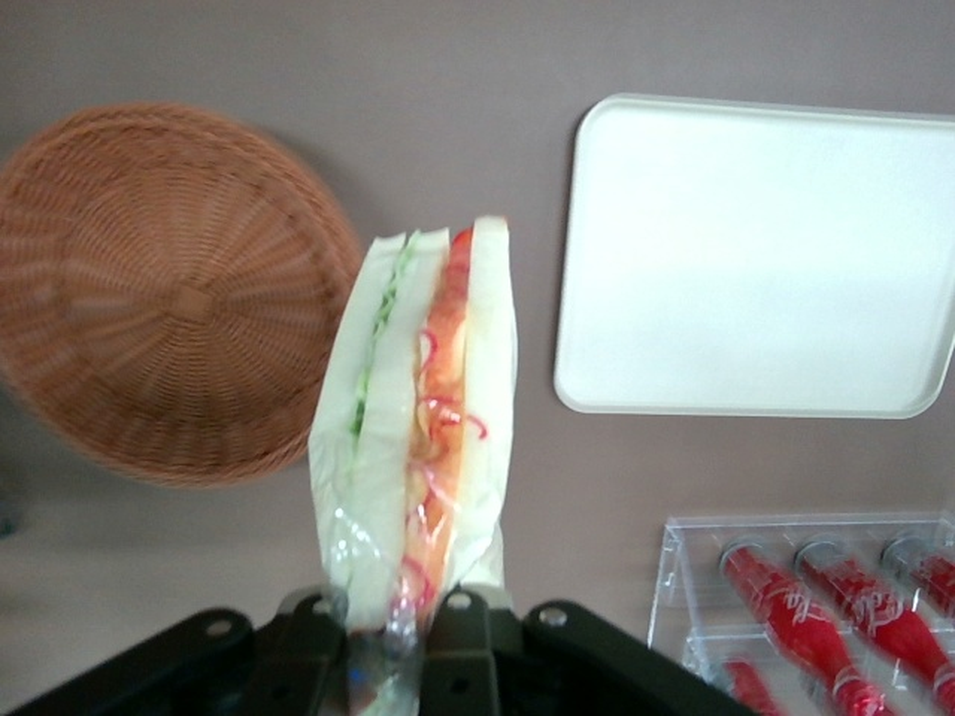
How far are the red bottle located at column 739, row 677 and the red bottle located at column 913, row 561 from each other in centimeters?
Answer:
21.5
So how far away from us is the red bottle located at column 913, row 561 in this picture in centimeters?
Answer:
58.7
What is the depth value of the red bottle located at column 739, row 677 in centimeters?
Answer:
61.3
